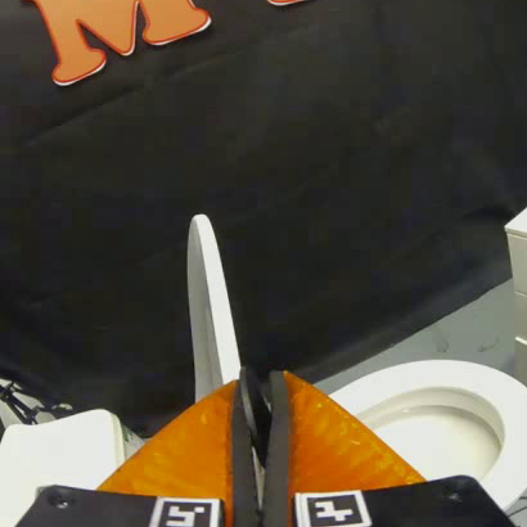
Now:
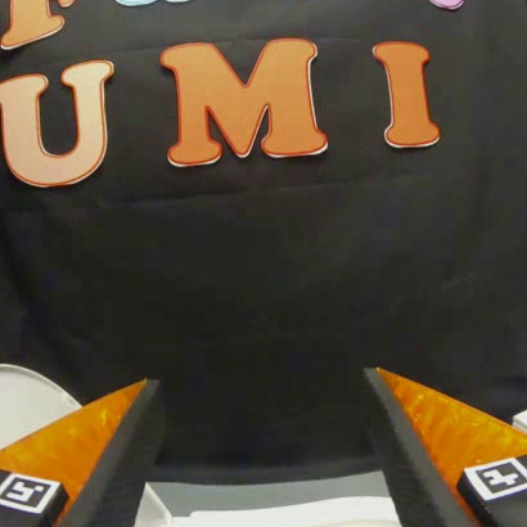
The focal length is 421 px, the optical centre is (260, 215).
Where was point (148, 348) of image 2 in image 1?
[107, 284]
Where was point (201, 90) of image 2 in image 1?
[66, 8]
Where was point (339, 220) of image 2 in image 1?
[247, 93]
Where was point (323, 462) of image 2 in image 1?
[333, 345]
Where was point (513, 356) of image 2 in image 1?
[476, 185]
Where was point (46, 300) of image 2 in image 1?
out of view
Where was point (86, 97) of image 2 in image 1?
out of view
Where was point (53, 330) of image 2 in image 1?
[18, 300]
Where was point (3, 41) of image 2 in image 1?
out of view
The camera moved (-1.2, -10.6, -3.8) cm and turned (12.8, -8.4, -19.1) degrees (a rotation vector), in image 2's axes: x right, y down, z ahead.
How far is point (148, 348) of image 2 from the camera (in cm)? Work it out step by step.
Match in image 1: (107, 284)
Lens distortion: too large to triangulate
Depth by eye ≈ 115.1 cm
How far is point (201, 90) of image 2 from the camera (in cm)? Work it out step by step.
Match in image 1: (66, 8)
Lens distortion: too large to triangulate
Depth by eye ≈ 101.8 cm
